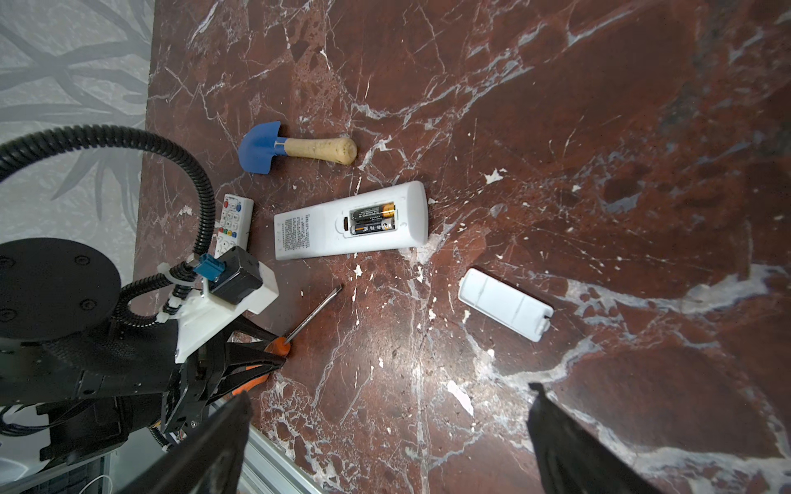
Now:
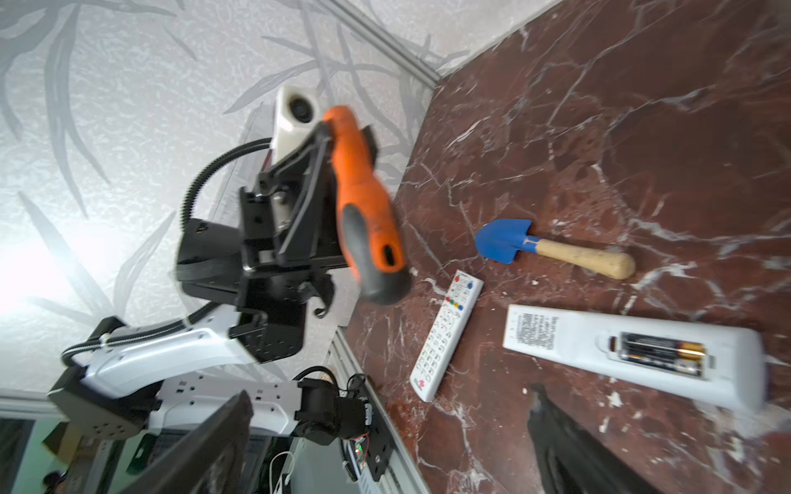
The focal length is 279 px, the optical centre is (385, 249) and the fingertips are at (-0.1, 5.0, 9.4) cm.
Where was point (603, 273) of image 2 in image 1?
[337, 162]
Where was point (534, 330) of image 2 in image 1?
[294, 233]
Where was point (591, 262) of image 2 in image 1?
[325, 152]
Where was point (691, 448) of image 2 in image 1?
[400, 286]
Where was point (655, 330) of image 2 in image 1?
[369, 201]
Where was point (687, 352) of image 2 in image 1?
[386, 212]
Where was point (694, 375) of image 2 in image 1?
[392, 229]
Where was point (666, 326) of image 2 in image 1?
[374, 195]
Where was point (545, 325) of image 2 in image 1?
[301, 226]
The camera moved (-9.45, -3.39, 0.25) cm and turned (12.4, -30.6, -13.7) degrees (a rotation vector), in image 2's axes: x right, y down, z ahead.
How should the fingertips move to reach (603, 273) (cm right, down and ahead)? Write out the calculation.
In image 1: (337, 162)
Lens distortion: small
Without the rotation = (337, 162) rotated by (-12.4, 30.6, 13.7) degrees = (505, 232)
Disparity in x = 505 - 603 = -98 px
Pixels from centre = 505 - 385 = 120 px
Depth = (focal length * move right - pixels from centre * move ahead) / disparity = (279 * (-9.45) - 120 * 0.25) / (-98) = (-2636.55 - 30) / (-98) = -2666.55 / (-98) = 27.2 cm
Right of the camera = (x - centre x) * depth / focal length = (603 - 385) * 27.2 / 279 = 21.3 cm
Down from the camera = (y - centre y) * depth / focal length = (273 - 249) * 27.2 / 279 = 2.3 cm
From the fingertips = (right, down, depth) - fingertips = (21.3, 2.3, 27.2) - (-0.1, 5.0, 9.4) = (21.4, -2.7, 17.8) cm
Would closing now pinch that exact spot? no
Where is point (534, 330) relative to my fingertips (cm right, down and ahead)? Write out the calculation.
In image 1: (294, 233)
Lens distortion: small
Without the rotation = (294, 233) rotated by (-12.4, 30.6, 13.7) degrees = (445, 292)
Disparity in x = 445 - 534 = -89 px
Pixels from centre = 445 - 385 = 60 px
Depth = (focal length * move right - pixels from centre * move ahead) / disparity = (279 * (-9.45) - 60 * 0.25) / (-89) = (-2636.55 - 15) / (-89) = -2651.55 / (-89) = 29.8 cm
Right of the camera ≈ 15.9 cm
Down from the camera ≈ 8.2 cm
From the fingertips = (right, down, depth) - fingertips = (15.9, 8.2, 29.8) - (-0.1, 5.0, 9.4) = (16.0, 3.2, 20.4) cm
Would closing now pinch that exact spot? no
